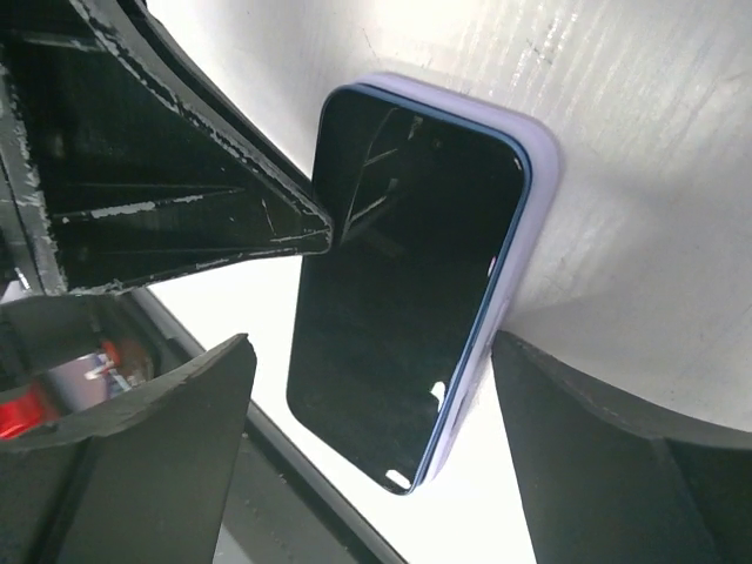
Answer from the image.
How far ahead of the fingertips, in the direction they point, is the phone at pixel column 435, row 181?
(A) 8.9 cm
(B) 2.7 cm
(C) 6.0 cm
(D) 4.0 cm
-> B
Can you confirm the jaws are lined up with the phone at pixel column 435, row 181 to within 3.3 cm?
(A) Yes
(B) No
-> B
